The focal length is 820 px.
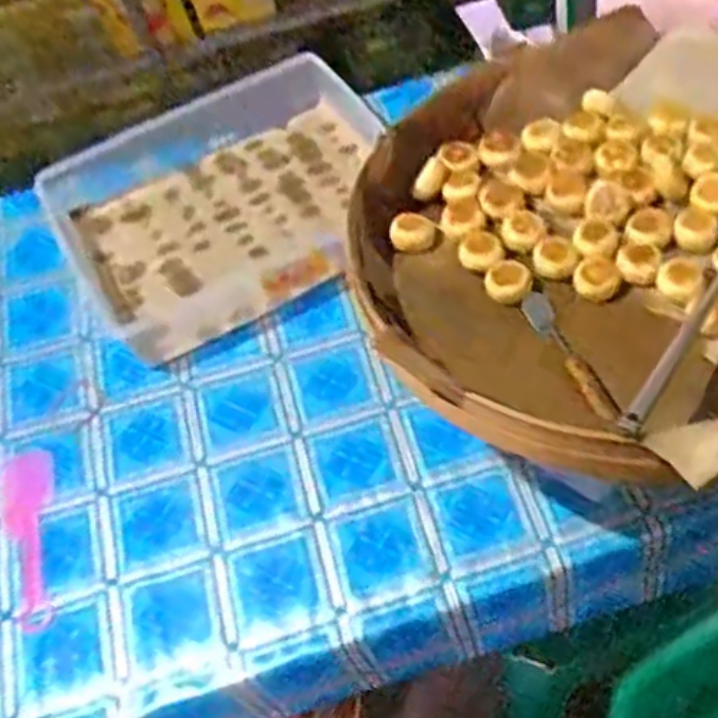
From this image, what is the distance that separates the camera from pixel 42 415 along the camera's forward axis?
0.935 metres

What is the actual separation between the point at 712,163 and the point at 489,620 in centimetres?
47.3

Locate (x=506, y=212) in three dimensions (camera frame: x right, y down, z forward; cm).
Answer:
(13.9, -13.1, 78.2)

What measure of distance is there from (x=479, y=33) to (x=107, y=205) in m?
0.930

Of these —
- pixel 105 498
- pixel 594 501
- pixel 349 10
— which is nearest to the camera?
pixel 594 501

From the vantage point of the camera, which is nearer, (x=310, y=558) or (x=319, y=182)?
(x=310, y=558)

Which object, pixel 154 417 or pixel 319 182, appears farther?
pixel 319 182

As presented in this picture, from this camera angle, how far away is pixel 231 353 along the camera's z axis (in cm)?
91.9

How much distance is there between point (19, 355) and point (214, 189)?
0.281 meters

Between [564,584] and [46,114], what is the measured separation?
55.75 inches

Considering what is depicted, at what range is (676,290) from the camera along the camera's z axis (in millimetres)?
692

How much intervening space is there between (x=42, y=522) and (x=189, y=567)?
15.5 centimetres

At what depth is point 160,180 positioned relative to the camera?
1084 millimetres

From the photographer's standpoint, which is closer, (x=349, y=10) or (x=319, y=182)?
(x=319, y=182)

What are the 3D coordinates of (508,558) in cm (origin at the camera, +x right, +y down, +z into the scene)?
(13.0, 17.4, 69.5)

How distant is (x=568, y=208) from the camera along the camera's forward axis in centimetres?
77.1

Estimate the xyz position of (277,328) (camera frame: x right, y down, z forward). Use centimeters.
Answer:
(-8.0, -2.7, 92.7)

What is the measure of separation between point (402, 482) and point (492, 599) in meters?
0.142

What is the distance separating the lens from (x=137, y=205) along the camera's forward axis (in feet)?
3.567

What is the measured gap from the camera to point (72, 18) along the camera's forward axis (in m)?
1.631

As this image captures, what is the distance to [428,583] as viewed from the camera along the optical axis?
2.315 ft

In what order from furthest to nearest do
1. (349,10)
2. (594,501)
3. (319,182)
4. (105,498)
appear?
(349,10) → (319,182) → (105,498) → (594,501)

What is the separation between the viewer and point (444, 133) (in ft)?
2.754
